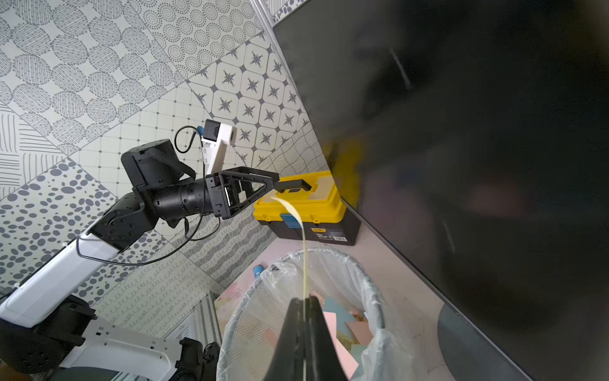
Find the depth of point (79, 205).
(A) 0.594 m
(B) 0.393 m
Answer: A
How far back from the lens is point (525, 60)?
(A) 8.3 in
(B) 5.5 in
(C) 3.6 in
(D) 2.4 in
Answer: C
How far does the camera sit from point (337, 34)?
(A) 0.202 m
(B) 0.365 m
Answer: A
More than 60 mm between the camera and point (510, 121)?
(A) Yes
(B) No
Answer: A
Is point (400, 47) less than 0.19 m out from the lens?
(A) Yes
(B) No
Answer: A
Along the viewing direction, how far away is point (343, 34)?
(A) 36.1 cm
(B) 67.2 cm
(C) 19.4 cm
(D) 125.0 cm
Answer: C
